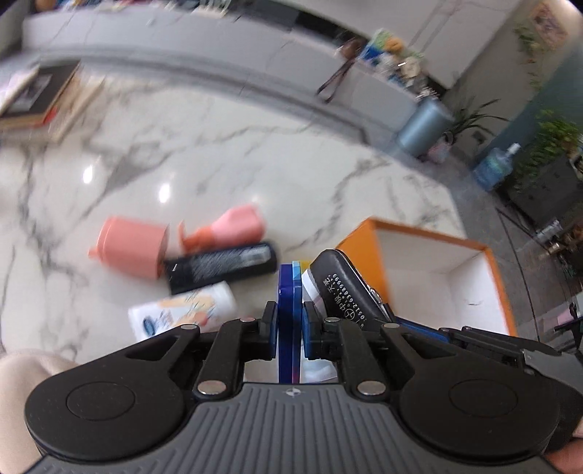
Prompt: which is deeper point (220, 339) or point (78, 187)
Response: point (78, 187)

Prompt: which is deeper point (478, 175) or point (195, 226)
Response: point (478, 175)

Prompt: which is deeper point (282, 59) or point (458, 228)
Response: point (282, 59)

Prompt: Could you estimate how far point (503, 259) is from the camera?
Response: around 1.601 meters

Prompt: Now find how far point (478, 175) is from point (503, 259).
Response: around 0.947 meters

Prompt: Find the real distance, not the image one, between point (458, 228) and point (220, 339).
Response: around 0.728 meters

